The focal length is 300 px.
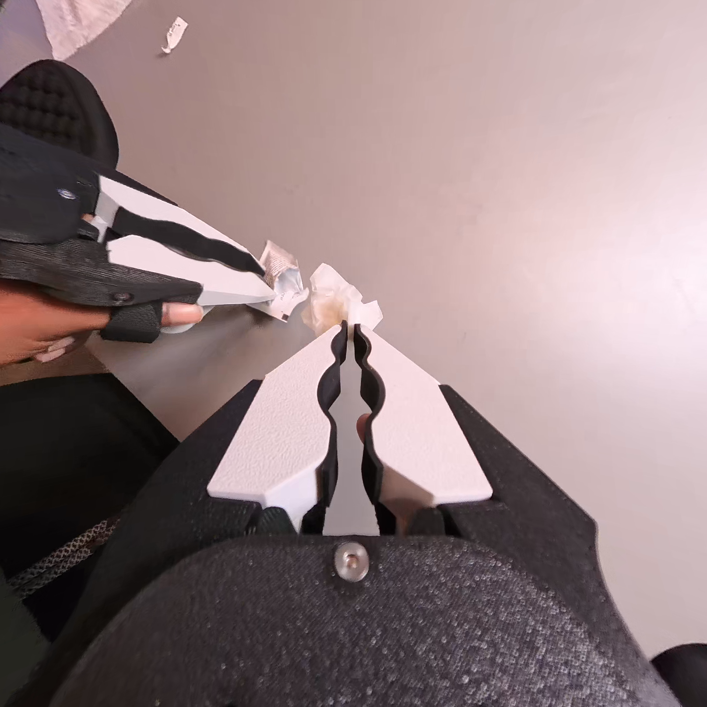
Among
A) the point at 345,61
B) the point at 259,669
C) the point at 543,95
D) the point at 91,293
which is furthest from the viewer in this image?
the point at 345,61

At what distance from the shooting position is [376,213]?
224mm

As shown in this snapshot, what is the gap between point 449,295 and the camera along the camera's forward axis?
0.215 m

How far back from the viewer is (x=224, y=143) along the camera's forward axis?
24.7cm

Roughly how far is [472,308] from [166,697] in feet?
0.717

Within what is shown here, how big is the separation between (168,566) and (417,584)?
4.3cm

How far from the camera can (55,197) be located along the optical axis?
126mm

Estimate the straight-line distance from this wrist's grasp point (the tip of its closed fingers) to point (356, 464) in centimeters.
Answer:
12.6

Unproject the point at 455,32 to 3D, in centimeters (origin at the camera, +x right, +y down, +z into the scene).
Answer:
(7.2, -22.7, 21.0)

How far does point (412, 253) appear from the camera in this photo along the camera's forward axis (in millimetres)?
219

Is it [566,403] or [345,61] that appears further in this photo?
[345,61]

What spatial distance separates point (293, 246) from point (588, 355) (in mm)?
225

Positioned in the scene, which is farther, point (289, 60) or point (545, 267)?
point (289, 60)

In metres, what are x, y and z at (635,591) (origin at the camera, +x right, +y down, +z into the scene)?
(0.183, 0.155, 0.193)

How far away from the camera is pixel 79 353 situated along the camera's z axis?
10.93 inches

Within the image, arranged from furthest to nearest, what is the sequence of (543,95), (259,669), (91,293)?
(543,95), (91,293), (259,669)

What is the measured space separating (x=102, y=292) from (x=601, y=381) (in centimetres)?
28.4

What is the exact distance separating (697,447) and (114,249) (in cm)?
34.5

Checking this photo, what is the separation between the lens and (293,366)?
10.2 cm

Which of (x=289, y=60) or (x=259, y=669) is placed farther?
(x=289, y=60)

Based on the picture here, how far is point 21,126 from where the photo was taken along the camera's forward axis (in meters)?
0.261

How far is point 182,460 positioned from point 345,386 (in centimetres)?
16.3

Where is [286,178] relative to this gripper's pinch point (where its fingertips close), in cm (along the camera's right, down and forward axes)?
(-5.4, -12.5, 8.4)

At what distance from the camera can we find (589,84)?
0.638ft

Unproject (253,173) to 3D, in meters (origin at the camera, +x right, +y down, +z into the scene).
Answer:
(-0.081, -0.147, 0.242)

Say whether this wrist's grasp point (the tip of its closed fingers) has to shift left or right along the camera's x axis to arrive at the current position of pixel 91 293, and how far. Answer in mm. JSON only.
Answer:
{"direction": "left", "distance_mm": 110}

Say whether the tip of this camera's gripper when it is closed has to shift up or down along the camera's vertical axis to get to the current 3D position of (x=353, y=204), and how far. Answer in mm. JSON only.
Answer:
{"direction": "up", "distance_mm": 100}
